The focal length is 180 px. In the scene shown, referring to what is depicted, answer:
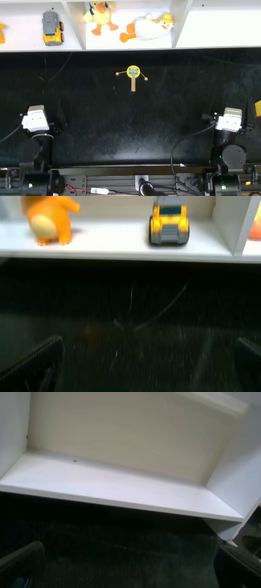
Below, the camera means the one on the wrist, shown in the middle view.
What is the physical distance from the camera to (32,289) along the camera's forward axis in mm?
385

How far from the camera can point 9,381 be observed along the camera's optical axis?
0.064m

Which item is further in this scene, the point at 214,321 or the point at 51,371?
the point at 214,321

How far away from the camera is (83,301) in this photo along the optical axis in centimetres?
34.4

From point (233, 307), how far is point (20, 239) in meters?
0.421

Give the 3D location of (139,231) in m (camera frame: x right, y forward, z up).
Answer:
(0.018, 0.344, 0.122)

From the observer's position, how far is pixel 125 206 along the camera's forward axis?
1.385 ft

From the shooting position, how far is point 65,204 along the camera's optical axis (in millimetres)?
289

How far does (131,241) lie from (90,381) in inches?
8.81

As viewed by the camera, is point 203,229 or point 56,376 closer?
point 56,376

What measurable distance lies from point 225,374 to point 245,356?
0.159 metres

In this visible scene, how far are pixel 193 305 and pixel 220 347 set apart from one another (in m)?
0.092

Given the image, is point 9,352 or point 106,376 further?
point 9,352

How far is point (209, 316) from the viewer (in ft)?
0.962

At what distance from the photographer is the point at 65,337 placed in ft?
0.902

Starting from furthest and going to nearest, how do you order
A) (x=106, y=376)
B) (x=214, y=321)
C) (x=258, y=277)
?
(x=258, y=277) → (x=214, y=321) → (x=106, y=376)

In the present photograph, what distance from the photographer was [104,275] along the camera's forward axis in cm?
41.7

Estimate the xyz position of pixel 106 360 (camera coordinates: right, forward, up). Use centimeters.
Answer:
(-3.2, 24.0, -9.0)

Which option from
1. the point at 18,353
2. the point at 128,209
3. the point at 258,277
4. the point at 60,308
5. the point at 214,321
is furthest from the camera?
the point at 128,209

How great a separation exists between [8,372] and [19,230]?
416mm

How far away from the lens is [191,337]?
261mm

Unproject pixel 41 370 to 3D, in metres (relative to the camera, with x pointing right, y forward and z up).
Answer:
(-0.041, 0.081, -0.035)

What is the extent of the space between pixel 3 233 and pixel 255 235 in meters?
0.482
